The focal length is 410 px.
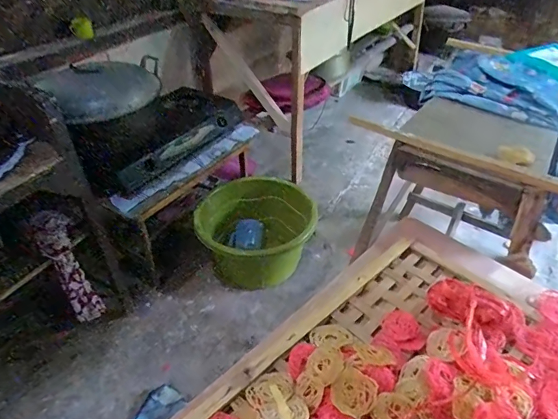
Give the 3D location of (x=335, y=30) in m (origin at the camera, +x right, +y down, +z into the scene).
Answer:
(0.272, -0.856, 1.950)

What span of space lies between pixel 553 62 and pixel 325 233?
1.240 metres

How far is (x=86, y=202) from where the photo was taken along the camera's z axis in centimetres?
134.6

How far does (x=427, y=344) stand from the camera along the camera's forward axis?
0.660m

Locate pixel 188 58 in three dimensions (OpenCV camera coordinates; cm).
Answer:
(-47.6, -79.2, 214.0)

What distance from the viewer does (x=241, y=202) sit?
1849 mm

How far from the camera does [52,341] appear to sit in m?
1.456

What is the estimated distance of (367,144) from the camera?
2.546 meters

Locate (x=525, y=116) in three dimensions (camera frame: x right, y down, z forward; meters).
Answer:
(0.633, -0.239, 1.040)

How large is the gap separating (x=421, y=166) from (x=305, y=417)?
0.629 m

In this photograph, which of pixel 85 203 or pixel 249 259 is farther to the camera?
pixel 249 259

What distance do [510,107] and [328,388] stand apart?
883 millimetres

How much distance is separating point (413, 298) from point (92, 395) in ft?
3.916

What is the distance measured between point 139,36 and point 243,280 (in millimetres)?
1078

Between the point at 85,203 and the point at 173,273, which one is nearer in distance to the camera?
the point at 85,203

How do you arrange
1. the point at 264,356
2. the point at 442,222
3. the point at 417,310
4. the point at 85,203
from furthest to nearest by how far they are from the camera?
the point at 442,222 > the point at 85,203 > the point at 417,310 > the point at 264,356

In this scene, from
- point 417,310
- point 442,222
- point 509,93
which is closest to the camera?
point 417,310

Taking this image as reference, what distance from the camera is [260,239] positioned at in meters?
1.885

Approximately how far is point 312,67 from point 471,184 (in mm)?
1220

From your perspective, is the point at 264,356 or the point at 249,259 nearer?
the point at 264,356

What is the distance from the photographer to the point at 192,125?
5.435ft

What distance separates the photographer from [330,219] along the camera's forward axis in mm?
2179

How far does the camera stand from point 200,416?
1.922 feet
